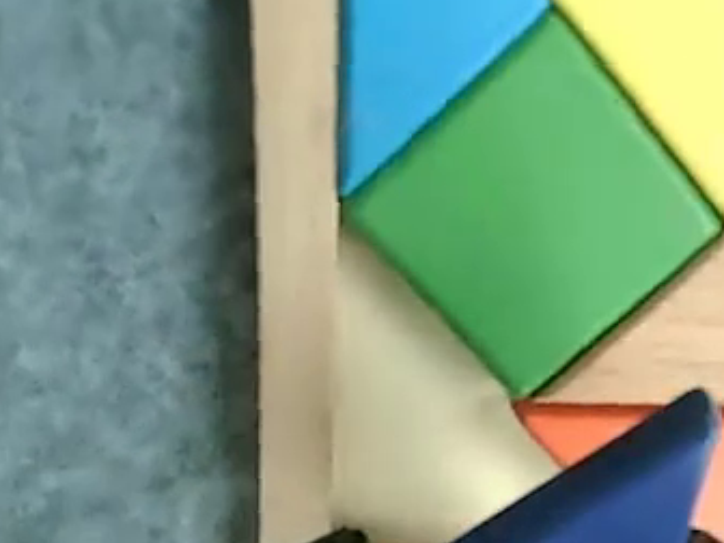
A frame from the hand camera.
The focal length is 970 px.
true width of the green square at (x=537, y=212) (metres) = 0.035
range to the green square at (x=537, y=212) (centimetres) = 12.5
